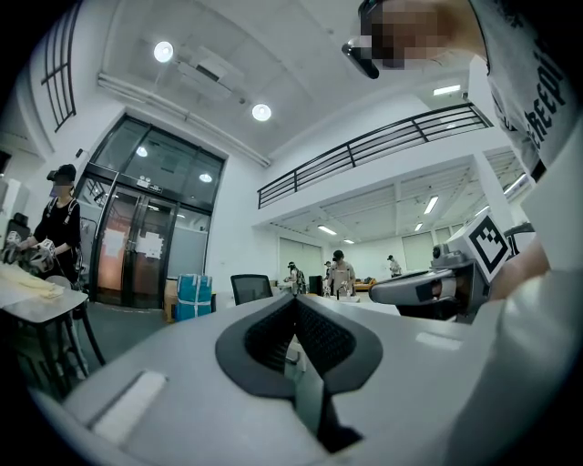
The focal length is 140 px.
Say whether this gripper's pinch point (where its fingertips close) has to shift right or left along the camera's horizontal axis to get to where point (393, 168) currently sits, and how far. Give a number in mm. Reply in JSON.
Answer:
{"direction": "right", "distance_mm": 1638}

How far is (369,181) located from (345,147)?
47.05 inches

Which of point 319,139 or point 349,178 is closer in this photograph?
point 349,178

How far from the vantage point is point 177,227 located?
2.632m

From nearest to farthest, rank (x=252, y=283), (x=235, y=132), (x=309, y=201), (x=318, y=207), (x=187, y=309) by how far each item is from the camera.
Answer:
(x=252, y=283)
(x=187, y=309)
(x=309, y=201)
(x=318, y=207)
(x=235, y=132)

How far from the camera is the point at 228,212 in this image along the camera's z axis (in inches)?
137.51

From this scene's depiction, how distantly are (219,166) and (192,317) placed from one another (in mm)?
4088

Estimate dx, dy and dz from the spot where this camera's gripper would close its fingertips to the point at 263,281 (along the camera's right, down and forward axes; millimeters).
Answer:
(-349, 567, 1405)

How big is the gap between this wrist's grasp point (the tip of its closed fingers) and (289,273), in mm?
4991

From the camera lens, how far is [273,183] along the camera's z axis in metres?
3.961

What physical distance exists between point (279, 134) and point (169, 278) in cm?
512.6

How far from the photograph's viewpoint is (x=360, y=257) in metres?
6.474

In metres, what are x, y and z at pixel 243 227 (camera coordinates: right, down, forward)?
(-1.402, -0.036, 3.768)

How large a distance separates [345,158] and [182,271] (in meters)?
4.368

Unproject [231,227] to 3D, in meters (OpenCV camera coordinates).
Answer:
(-1.636, -0.034, 3.490)

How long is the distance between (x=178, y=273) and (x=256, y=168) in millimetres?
3943

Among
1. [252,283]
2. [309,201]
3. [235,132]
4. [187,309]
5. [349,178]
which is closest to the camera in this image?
[252,283]

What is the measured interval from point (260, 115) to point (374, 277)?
7.785 meters

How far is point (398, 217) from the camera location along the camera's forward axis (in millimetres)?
3693

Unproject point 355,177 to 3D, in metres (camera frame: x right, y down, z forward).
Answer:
(1.126, -0.927, 2.268)

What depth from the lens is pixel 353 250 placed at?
6762mm

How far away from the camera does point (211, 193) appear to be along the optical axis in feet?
11.536

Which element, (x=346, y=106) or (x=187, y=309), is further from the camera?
(x=346, y=106)

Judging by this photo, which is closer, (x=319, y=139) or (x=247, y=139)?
(x=319, y=139)

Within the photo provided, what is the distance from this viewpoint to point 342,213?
12.245 ft

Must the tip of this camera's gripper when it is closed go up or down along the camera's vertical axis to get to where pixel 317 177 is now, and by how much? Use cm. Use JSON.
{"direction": "up", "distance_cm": 123.2}

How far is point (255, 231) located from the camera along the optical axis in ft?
13.290
